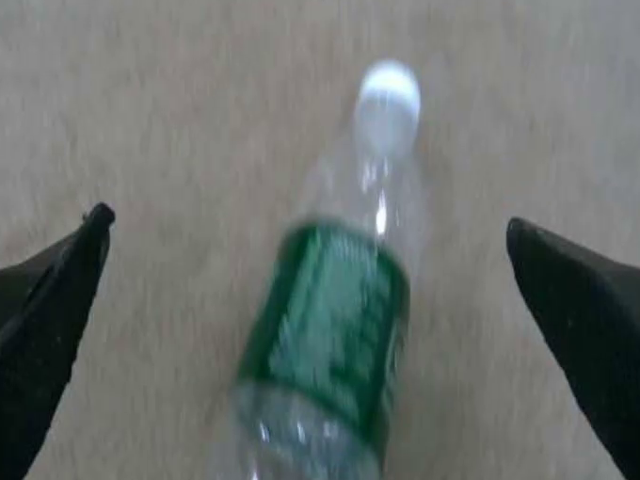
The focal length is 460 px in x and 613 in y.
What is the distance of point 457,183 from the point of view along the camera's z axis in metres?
0.207

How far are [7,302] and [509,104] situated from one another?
8.57 inches

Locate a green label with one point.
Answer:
(331,343)

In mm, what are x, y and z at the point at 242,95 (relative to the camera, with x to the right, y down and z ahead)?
(-37, -51, 212)

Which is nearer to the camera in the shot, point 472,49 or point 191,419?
point 191,419

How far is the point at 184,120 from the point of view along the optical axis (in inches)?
8.00

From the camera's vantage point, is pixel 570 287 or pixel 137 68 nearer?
pixel 570 287

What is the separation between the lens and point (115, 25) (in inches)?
8.55

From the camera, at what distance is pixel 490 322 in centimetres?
18.6

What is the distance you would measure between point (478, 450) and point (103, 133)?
0.595ft

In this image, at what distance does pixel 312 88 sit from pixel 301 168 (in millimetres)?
33

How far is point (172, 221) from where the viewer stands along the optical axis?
19.8 centimetres

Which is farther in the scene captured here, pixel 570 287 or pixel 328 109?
pixel 328 109

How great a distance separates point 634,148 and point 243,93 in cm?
18.4

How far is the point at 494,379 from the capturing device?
0.586ft

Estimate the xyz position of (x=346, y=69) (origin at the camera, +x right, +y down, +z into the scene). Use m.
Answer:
(0.012, -0.062, 0.224)

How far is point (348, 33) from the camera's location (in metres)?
0.233

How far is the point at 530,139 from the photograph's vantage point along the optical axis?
0.221 m
